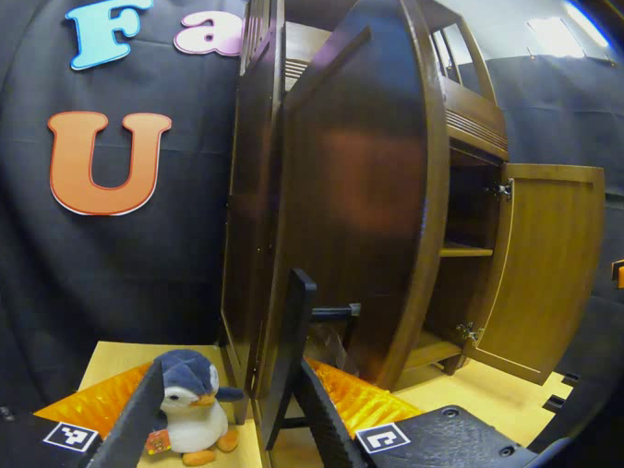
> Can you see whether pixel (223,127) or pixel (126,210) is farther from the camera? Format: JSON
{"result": "pixel (223,127)"}
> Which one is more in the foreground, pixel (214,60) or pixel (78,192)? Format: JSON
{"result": "pixel (78,192)"}
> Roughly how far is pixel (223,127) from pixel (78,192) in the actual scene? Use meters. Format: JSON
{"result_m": 0.411}
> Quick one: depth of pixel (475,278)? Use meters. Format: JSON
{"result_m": 0.613}
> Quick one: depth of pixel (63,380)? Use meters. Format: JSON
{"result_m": 0.520}
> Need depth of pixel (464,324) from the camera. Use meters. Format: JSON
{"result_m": 0.622}
